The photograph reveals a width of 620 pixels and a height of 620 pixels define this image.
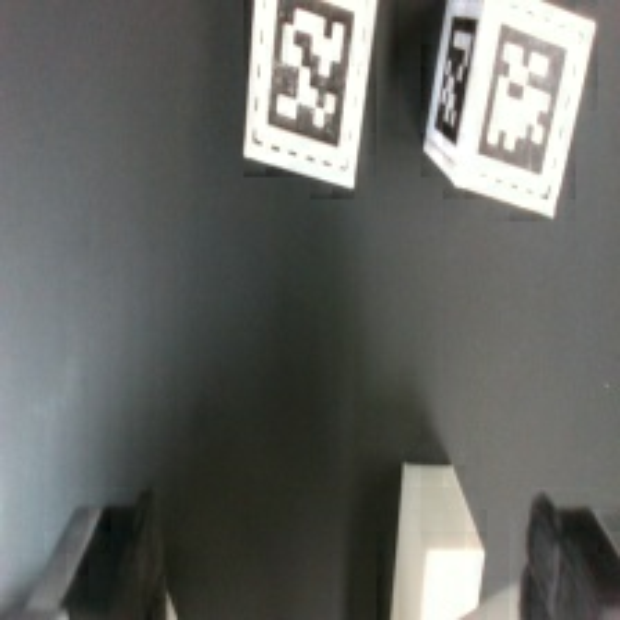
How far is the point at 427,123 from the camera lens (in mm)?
149

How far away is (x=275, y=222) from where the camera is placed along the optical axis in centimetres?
15.3

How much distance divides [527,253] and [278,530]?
0.114 meters

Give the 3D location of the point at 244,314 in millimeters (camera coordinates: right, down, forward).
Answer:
(-25, 2, 159)

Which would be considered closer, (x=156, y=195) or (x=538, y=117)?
(x=538, y=117)

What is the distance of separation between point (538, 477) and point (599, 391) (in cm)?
3.1

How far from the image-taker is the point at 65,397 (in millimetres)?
161

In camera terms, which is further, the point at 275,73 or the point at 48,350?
the point at 48,350

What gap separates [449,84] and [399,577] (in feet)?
0.360

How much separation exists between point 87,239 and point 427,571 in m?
0.134

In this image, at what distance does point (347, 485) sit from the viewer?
177mm

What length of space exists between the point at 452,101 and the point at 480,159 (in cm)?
1.4

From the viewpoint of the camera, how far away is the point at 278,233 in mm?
154

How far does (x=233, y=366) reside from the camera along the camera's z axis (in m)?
0.163

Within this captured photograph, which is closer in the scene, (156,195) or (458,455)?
(156,195)

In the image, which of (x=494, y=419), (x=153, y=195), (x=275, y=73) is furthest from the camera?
(x=494, y=419)

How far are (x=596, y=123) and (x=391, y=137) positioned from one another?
0.073 m

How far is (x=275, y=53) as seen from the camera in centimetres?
11.3

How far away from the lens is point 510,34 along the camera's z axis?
117 mm

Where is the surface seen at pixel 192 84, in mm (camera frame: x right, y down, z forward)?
(-40, -40, 142)

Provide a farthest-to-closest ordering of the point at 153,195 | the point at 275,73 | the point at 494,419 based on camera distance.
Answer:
the point at 494,419 → the point at 153,195 → the point at 275,73

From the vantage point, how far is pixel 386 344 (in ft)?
0.544

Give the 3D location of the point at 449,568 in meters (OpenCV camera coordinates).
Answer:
(0.047, 0.052, 0.153)
